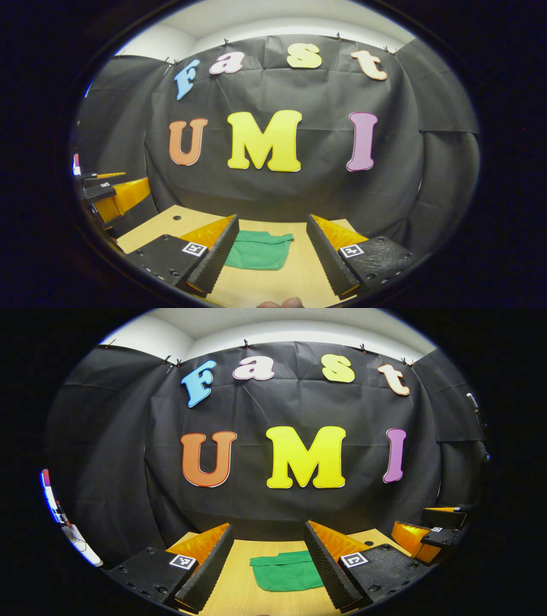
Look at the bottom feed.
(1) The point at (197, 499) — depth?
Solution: 58.1 centimetres
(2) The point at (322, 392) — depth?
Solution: 53.5 centimetres
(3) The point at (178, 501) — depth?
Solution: 59.1 centimetres
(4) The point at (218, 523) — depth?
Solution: 58.3 centimetres
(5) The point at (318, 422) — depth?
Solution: 54.4 centimetres
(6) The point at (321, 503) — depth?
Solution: 56.8 centimetres
